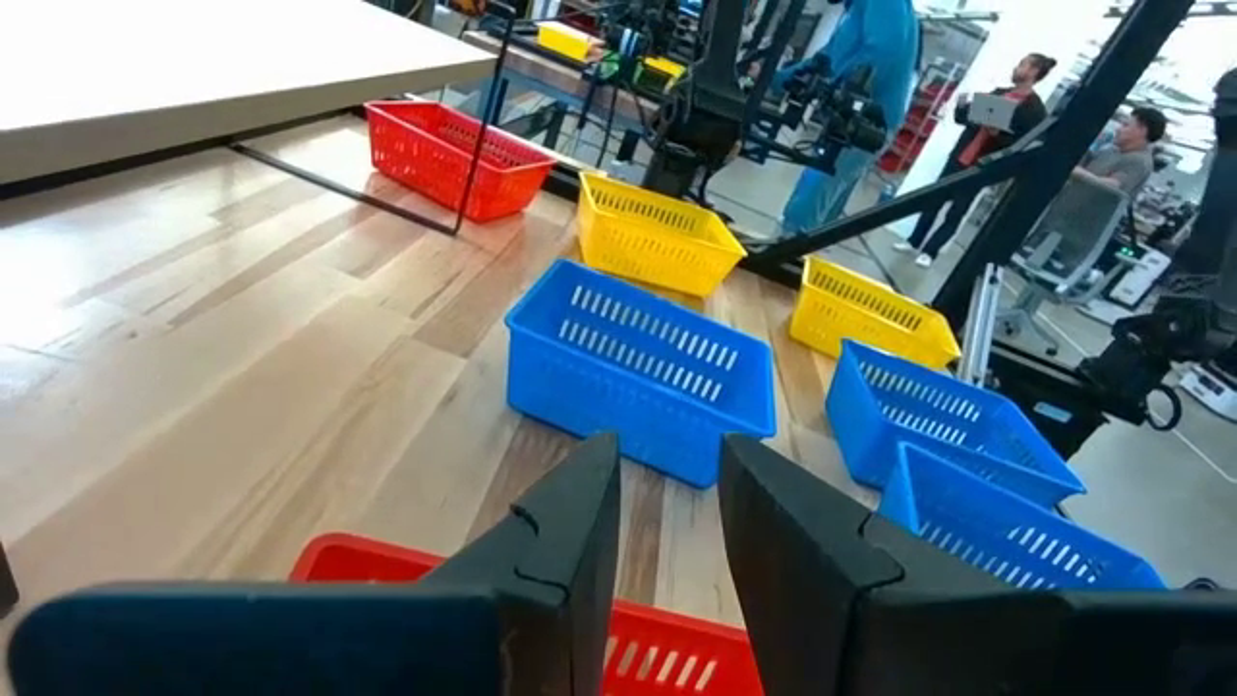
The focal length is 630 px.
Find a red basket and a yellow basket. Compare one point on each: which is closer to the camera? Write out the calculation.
Red basket: pixel (677, 654), depth ≈ 21.1 cm
Yellow basket: pixel (847, 308), depth ≈ 59.8 cm
Comparison: 21.1 < 59.8
Closer: red basket
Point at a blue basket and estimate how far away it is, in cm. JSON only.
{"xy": [702, 379], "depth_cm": 43.6}
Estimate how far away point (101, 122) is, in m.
0.160
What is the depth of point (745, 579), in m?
0.090
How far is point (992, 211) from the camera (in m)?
0.678
